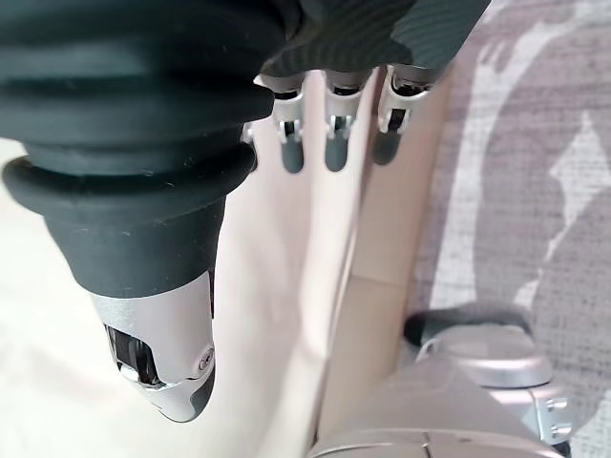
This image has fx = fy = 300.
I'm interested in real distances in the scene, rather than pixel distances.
Question: For the log: distance between point (509, 211) and point (579, 86)? Reply in plain English.
Answer: A string stretched from point (509, 211) to point (579, 86) would measure 26.1 centimeters.

Question: Depth reading at point (240, 180)? Reply in plain English.
Answer: As far as I can tell, point (240, 180) is 6.3 centimeters from the camera.

Question: distance from camera to point (131, 374)? Reply in plain English.
Answer: As far as I can tell, point (131, 374) is 6.7 centimeters from the camera.

